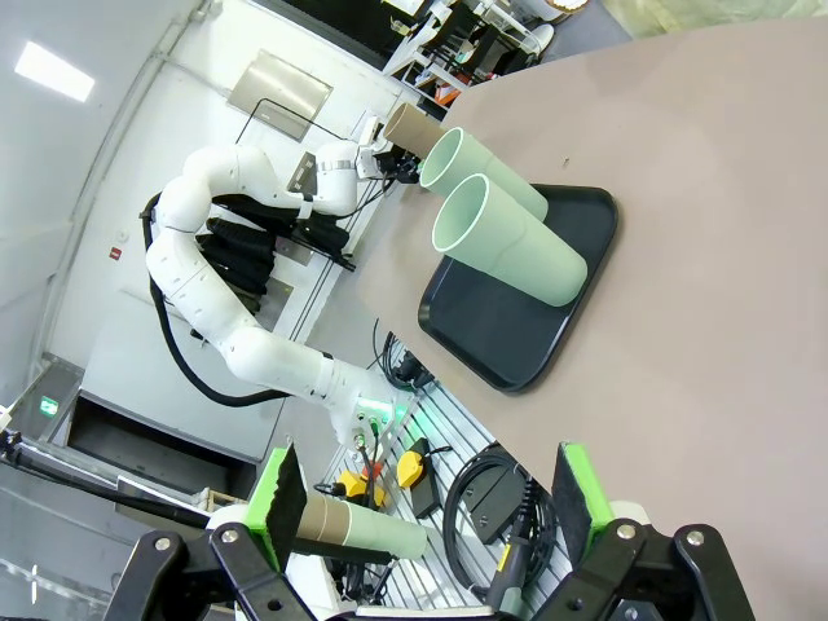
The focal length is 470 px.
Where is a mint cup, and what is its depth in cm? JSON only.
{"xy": [481, 229], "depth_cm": 41.7}
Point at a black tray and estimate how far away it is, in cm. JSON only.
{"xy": [501, 330], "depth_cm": 58.7}
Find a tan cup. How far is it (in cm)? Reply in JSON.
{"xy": [412, 130], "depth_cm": 85.4}
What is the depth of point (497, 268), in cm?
45.6
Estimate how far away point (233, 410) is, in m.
4.331
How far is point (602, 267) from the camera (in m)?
0.481
